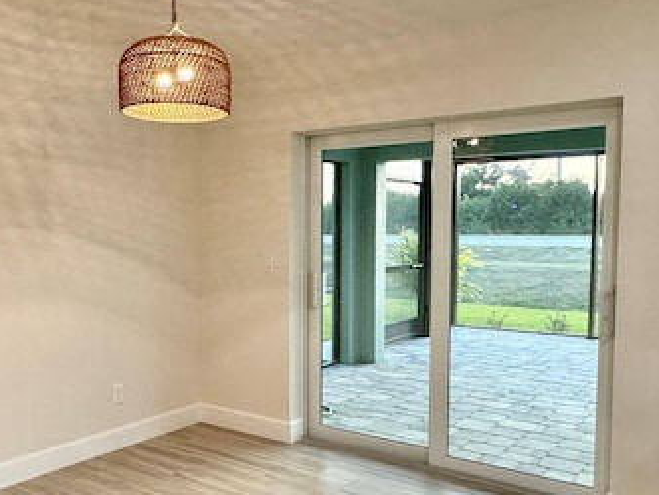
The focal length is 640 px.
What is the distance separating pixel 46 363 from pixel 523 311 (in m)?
2.82

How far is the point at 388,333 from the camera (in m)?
4.87

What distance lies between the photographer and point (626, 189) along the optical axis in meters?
3.37

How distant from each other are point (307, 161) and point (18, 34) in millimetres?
1990

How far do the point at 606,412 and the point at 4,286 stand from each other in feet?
10.8

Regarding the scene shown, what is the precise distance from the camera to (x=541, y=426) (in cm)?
429

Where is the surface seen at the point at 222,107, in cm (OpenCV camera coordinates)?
(-43, -55, 249)

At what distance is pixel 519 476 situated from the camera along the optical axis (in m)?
3.77

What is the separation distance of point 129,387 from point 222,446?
749 millimetres

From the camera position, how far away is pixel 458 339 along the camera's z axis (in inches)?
156

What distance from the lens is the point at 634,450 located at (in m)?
3.37

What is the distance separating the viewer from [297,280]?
14.5ft

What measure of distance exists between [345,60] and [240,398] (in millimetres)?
2423

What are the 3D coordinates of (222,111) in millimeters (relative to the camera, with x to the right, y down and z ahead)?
(-441, -545, 2561)

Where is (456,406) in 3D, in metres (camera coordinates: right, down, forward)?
(0.78, 1.03, 4.25)

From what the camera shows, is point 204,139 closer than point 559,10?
No

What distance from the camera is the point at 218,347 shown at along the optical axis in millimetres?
4653

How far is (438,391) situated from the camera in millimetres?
3958

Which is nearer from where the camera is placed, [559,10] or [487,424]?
[559,10]

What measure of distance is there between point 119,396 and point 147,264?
0.92 meters

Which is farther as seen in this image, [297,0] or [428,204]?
[428,204]
